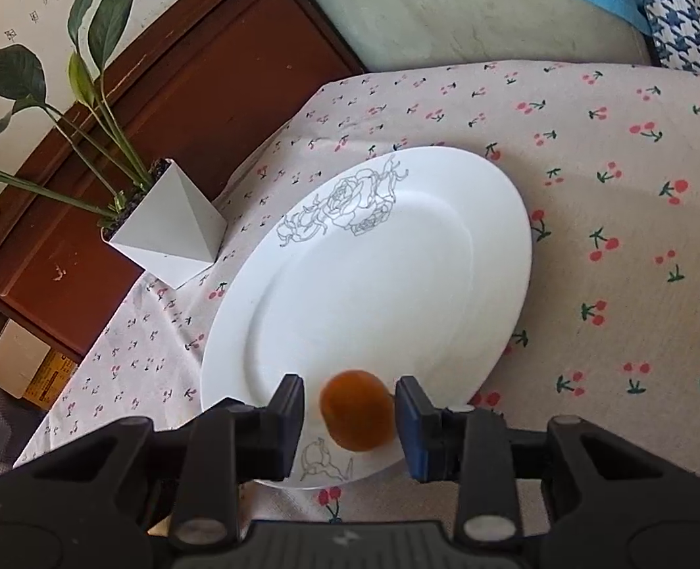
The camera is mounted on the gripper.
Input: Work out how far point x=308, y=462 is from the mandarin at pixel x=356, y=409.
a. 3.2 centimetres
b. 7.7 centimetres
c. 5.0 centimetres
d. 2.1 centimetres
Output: b.
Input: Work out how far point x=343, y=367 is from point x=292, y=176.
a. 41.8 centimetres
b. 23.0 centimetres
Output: b.
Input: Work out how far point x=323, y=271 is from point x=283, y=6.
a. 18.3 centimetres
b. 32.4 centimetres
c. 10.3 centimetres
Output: b.
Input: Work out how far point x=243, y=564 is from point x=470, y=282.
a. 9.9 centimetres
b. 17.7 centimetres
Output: b.
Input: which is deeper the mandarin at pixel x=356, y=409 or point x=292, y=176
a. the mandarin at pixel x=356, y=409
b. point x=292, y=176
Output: b.
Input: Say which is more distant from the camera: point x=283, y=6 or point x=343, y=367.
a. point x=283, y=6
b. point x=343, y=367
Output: a.
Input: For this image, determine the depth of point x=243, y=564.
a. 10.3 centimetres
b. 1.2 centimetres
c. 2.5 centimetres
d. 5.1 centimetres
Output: d.
